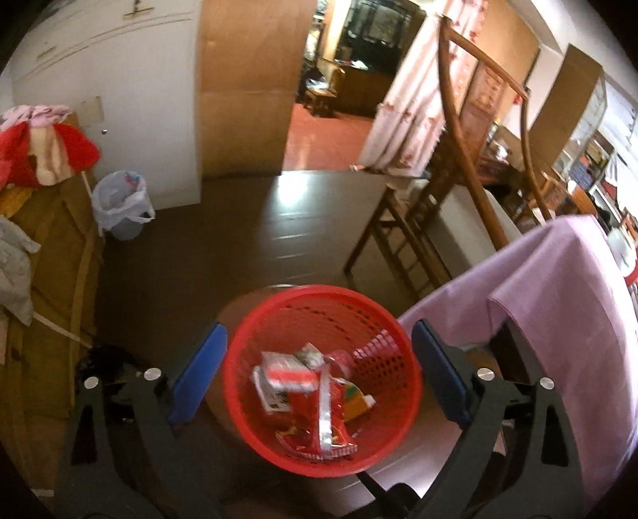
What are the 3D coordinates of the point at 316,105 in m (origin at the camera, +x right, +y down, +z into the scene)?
(-0.043, -1.874, 2.648)

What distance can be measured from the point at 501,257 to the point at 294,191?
4.077 feet

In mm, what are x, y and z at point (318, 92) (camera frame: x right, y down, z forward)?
(-18, -2027, 2573)

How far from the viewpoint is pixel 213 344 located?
0.094 meters

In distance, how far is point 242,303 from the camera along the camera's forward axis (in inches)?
16.97

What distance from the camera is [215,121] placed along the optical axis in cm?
111.5

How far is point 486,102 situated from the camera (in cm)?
54.1

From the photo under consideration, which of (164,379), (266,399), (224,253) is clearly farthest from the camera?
(224,253)

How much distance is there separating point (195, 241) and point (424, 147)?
1679 millimetres

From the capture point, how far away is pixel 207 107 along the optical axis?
40.43 inches

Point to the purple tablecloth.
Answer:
(558, 319)

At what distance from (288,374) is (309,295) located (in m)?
0.100

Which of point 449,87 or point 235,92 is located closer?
point 449,87

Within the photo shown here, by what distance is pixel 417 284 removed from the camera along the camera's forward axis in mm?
668

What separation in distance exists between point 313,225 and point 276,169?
1.946ft

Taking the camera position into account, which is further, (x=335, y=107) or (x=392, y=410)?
(x=335, y=107)

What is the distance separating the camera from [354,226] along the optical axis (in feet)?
4.152

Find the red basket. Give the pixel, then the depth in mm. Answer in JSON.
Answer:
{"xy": [321, 377], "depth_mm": 255}

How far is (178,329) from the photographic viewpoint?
28.74 inches
